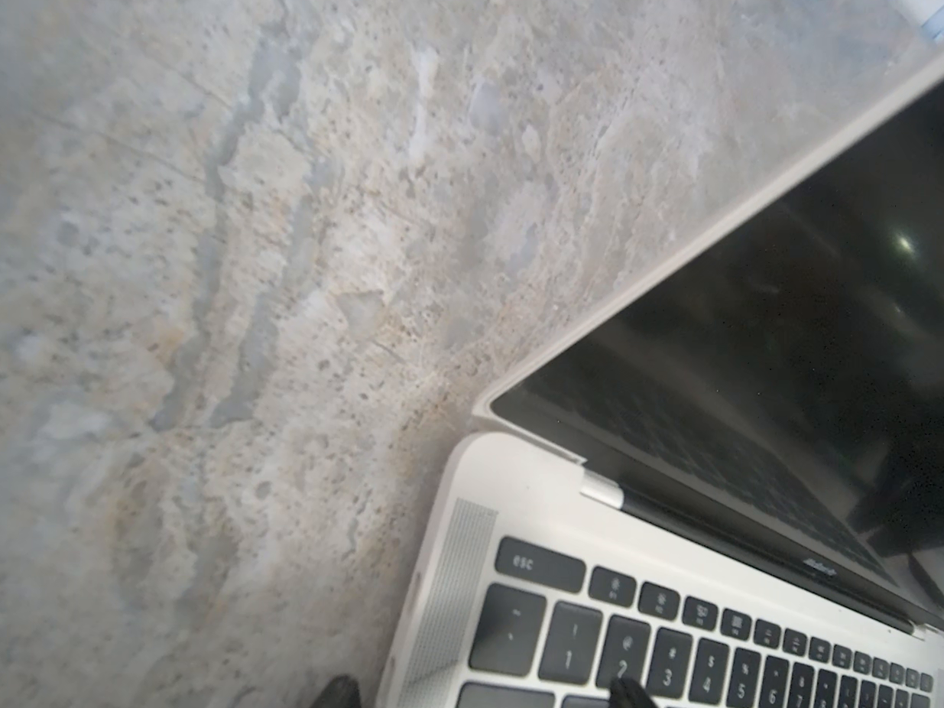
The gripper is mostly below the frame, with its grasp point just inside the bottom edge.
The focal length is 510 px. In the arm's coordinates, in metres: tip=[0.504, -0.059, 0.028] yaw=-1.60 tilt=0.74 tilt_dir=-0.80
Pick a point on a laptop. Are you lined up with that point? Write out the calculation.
Laptop: at (880, 431)
Spot straight below the gripper: (467, 681)
Gap right in the picture: about 0.071 m
Gap up in the picture: about 0.045 m
Picture right, in the arm's axes = (cos(yaw), sin(yaw)) = (cos(-1.60), sin(-1.60)) = (-0.029, -1.000)
Picture up, in the arm's axes = (-sin(yaw), cos(yaw)) = (1.000, -0.029)
Move = gap right * picture right + gap up * picture up = 0.071 * (-0.029, -1.000) + 0.045 * (1.000, -0.029) = (0.043, -0.072) m
New position = tip + move = (0.504, -0.059) + (0.043, -0.072) = (0.547, -0.131) m
Distance to move = sqrt(0.043^2 + (-0.072)^2) = 0.084 m
Lined up (within 0.02 m)? 0.084 >= 0.02, so no
